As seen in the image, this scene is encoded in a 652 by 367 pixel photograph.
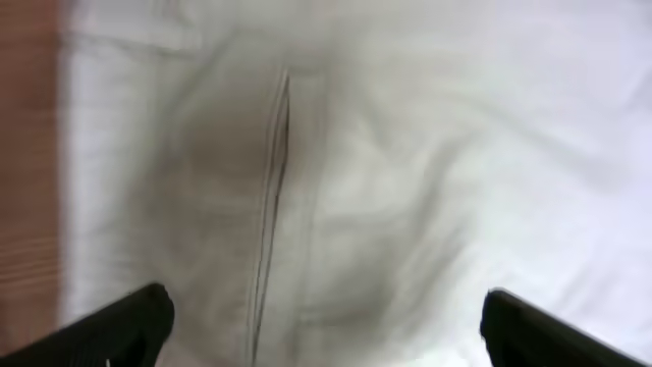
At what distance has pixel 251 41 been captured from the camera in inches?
6.70

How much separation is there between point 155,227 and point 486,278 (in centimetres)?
18.0

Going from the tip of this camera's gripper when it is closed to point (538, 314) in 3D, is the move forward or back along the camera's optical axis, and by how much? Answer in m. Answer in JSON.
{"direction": "back", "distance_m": 0.020}

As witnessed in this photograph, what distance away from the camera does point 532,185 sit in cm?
18.2

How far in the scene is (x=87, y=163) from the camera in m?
0.167

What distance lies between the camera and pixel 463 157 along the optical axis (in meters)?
0.179

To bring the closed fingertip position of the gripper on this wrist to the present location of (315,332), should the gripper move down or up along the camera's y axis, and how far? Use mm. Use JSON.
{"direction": "down", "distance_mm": 46}

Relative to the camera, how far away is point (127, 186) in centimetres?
16.8

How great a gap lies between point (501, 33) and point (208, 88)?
0.525ft

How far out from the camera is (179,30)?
168mm

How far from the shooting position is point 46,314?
167mm

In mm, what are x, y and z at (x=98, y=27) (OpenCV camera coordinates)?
(-116, -79, 165)

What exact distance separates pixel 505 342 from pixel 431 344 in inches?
4.32

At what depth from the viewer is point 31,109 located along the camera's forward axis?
164mm

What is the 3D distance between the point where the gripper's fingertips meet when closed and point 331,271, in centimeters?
8.2

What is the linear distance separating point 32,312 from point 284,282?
0.129 m

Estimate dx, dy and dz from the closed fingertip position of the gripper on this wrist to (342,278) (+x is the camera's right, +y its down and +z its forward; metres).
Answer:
(0.009, 0.017, 0.082)

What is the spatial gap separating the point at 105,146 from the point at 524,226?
0.745 ft

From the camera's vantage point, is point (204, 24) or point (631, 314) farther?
point (631, 314)

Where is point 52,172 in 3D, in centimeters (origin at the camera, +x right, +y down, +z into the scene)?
(-13.9, -0.6, 16.6)

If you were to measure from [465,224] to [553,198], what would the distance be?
0.053 meters

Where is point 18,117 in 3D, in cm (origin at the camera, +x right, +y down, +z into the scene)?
(-15.5, -3.4, 16.4)

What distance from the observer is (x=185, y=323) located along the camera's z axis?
172 millimetres
